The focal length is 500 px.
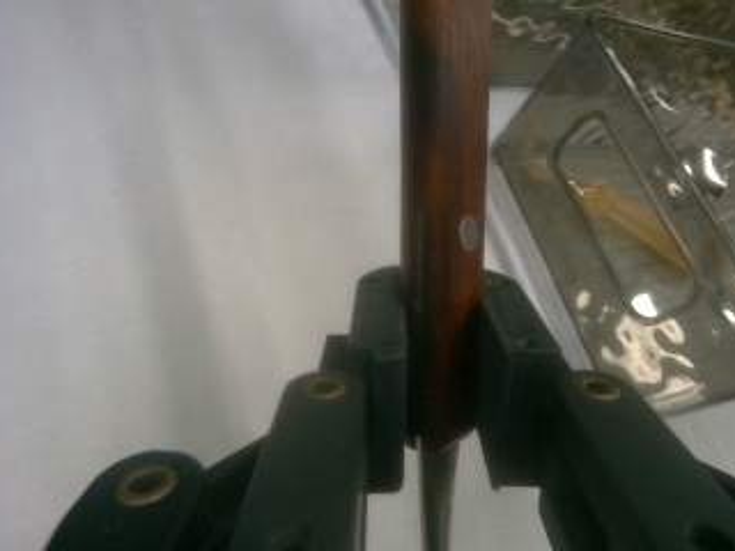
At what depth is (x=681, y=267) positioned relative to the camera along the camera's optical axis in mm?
167

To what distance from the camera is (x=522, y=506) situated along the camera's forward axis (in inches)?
6.71

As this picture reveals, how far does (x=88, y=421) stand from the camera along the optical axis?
0.139 m

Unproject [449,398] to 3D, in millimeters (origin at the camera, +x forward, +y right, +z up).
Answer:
(77, 13, -19)

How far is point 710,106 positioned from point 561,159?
0.153 meters

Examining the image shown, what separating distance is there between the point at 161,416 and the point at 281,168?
103mm

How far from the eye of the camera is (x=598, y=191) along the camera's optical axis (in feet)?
0.643

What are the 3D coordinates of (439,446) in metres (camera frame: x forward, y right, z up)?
(0.080, 0.012, -0.028)

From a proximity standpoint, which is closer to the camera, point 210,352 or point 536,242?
point 210,352

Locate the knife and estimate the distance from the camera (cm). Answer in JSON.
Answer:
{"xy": [444, 173], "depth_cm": 6.9}

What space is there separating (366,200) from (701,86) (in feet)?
0.670

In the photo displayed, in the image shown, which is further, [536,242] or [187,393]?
[536,242]

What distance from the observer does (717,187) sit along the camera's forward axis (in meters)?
0.286

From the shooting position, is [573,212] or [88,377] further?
[573,212]

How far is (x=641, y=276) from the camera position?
18.2 cm

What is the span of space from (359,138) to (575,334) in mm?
129

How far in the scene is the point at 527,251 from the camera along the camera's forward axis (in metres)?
0.229

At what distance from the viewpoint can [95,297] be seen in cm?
15.4
